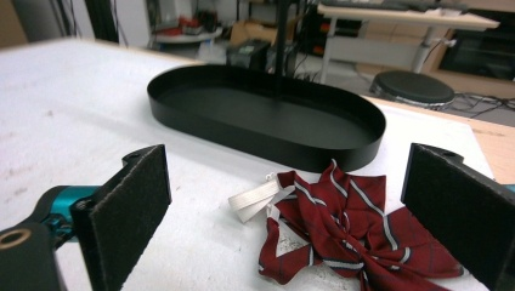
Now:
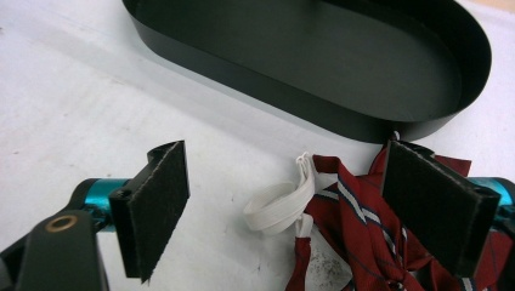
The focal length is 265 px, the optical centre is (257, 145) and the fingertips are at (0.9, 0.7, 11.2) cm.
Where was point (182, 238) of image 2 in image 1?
[179, 230]
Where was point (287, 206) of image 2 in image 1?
[259, 192]
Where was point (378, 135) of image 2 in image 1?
[322, 164]
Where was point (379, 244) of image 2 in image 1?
[327, 217]
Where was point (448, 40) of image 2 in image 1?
[363, 118]
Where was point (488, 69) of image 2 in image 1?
[384, 125]
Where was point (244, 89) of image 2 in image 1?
[229, 143]
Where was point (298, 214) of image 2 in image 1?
[267, 200]
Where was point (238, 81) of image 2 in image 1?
[225, 138]
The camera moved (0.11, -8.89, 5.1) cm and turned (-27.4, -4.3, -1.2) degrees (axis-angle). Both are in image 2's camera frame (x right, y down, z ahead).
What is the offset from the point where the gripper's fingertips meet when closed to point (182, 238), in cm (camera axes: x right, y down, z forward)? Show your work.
Same point in image 1: (179, 230)
Lens distortion: small
Without the rotation = (179, 230) rotated by (27.4, 4.3, 1.2) degrees = (202, 98)
Disparity in y = 98 - 238 = -140 px
Pixels from centre = 98 - 145 = -47 px
Depth = (focal length · move down - pixels from centre · move ahead) / disparity = (265 · (-8.89) - (-47) · 5.1) / (-140) = (-2355.85 - (-239.7)) / (-140) = -2116.15 / (-140) = 15.1 cm
Right of the camera = (x - centre x) · depth / focal length = (182 - 257) · 15.1 / 265 = -4.3 cm
Down from the camera = (y - centre y) · depth / focal length = (238 - 145) · 15.1 / 265 = 5.3 cm
From the fingertips = (right, down, depth) - fingertips = (-4.3, 5.3, 15.1) - (0.9, 0.7, 11.2) = (-5.2, 4.6, 3.9) cm
Between the fingers? no
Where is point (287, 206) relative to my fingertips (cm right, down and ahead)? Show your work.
Same point in image 1: (259, 192)
Lens distortion: small
Without the rotation = (259, 192) rotated by (27.4, 4.3, 1.2) degrees = (280, 62)
Disparity in y = 62 - 206 = -144 px
Pixels from centre = 62 - 145 = -83 px
Depth = (focal length · move down - pixels from centre · move ahead) / disparity = (265 · (-8.89) - (-83) · 5.1) / (-144) = (-2355.85 - (-423.3)) / (-144) = -1932.55 / (-144) = 13.4 cm
Right of the camera = (x - centre x) · depth / focal length = (287 - 257) · 13.4 / 265 = 1.5 cm
Down from the camera = (y - centre y) · depth / focal length = (206 - 145) · 13.4 / 265 = 3.1 cm
From the fingertips = (right, down, depth) - fingertips = (1.5, 3.1, 13.4) - (0.9, 0.7, 11.2) = (0.6, 2.4, 2.2) cm
Between the fingers? no
